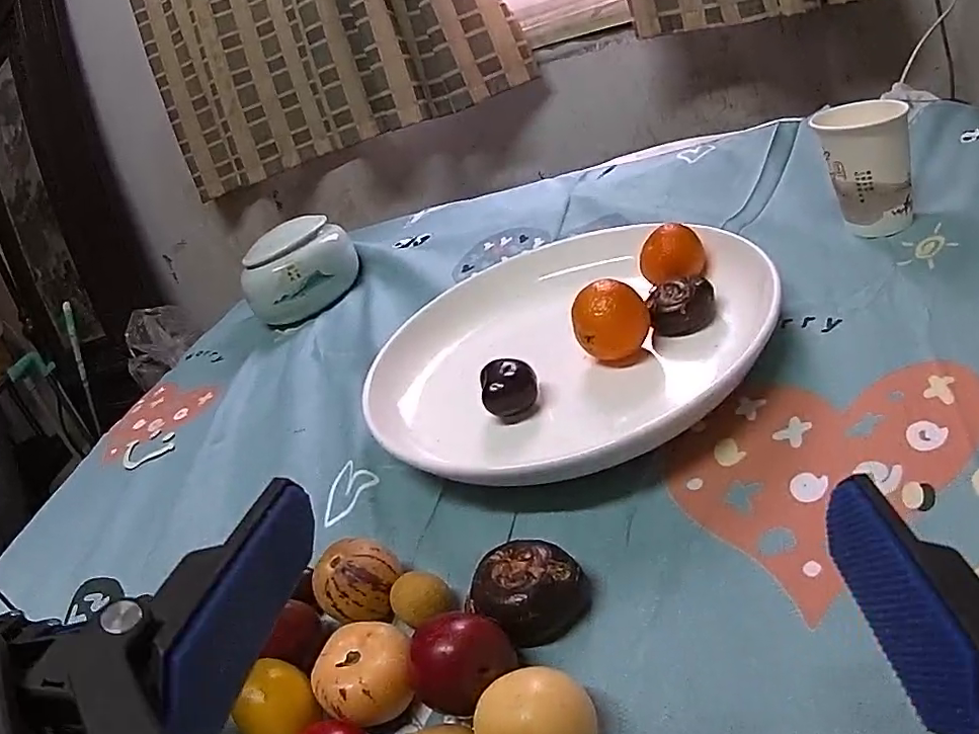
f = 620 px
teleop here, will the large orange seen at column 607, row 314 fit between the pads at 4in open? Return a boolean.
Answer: True
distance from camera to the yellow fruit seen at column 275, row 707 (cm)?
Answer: 18.0cm.
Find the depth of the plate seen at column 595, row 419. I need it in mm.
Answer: 320mm.
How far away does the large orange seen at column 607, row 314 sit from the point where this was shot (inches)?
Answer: 13.5in.
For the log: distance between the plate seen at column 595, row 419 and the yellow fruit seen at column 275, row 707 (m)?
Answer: 0.209m.
